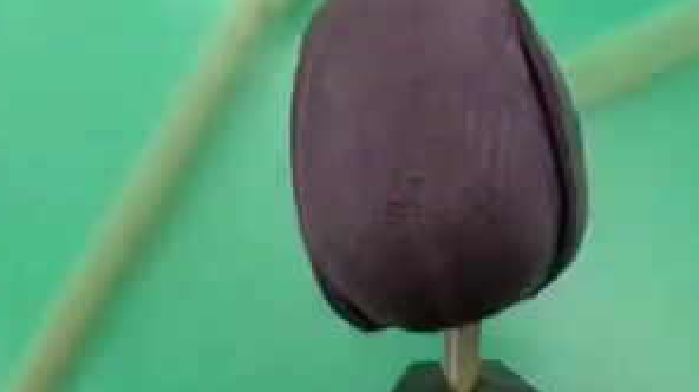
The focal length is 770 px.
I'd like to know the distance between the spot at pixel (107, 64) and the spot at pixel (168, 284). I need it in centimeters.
6.5 cm

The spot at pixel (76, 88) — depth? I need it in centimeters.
21.0 cm

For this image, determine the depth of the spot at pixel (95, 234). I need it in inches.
7.6 in

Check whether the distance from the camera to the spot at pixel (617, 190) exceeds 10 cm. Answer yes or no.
yes

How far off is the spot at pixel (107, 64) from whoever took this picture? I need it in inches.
8.3 in

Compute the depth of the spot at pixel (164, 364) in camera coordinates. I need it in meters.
0.179 m

